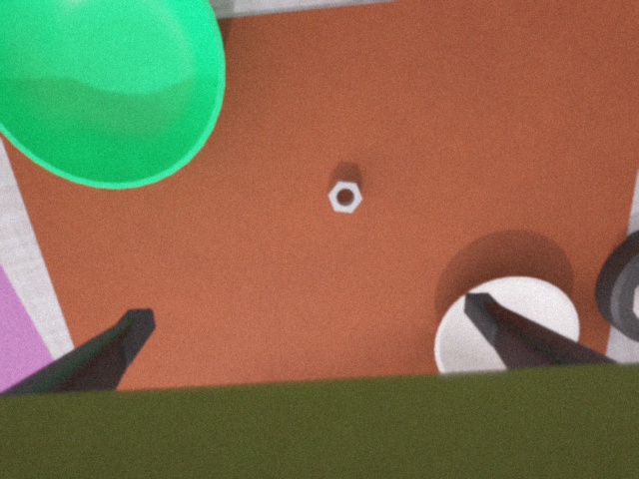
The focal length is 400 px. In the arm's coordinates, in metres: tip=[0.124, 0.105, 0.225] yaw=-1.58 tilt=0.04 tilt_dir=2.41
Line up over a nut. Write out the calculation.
Nut: pixel (348, 205)
Going straight down, the gripper lands at: (311, 195)
Gap right in the image ≈ 0.025 m
Gap up in the image ≈ -0.006 m
Image right, in the arm's axes = (cos(yaw), sin(yaw)) = (cos(-1.58), sin(-1.58)) = (-0.009, -1.000)
Image up, in the arm's axes = (-sin(yaw), cos(yaw)) = (1.000, -0.009)
Move = gap right * image right + gap up * image up = 0.025 * (-0.009, -1.000) + (-0.006) * (1.000, -0.009) = (-0.006, -0.025) m
Target = tip + move = (0.124, 0.105) + (-0.006, -0.025) = (0.118, 0.080) m
Distance to move = sqrt((-0.006)^2 + (-0.025)^2) = 0.026 m
Lined up before moving (within 0.02 m)? 0.026 >= 0.02, so no
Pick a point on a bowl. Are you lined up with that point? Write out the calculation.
Bowl: pixel (110, 86)
Going straight down, the gripper lands at: (311, 195)
Gap right in the image ≈ -0.119 m
Gap up in the image ≈ 0.071 m
Image right, in the arm's axes = (cos(yaw), sin(yaw)) = (cos(-1.58), sin(-1.58)) = (-0.009, -1.000)
Image up, in the arm's axes = (-sin(yaw), cos(yaw)) = (1.000, -0.009)
Move = gap right * image right + gap up * image up = -0.119 * (-0.009, -1.000) + 0.071 * (1.000, -0.009) = (0.072, 0.118) m
Target = tip + move = (0.124, 0.105) + (0.072, 0.118) = (0.196, 0.223) m
Distance to move = sqrt(0.072^2 + 0.118^2) = 0.138 m
Lined up (within 0.02 m)? 0.138 >= 0.02, so no
